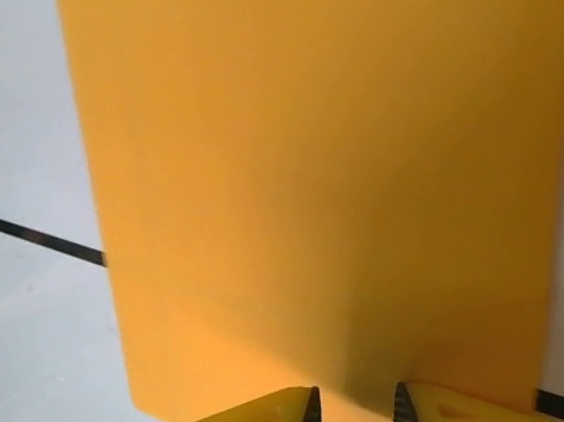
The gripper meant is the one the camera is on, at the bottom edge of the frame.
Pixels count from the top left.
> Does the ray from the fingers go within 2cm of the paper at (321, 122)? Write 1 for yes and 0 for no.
0
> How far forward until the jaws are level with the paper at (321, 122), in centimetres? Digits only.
1.2
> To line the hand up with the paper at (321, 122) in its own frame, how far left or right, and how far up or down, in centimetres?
left: 0.6 / up: 4.7
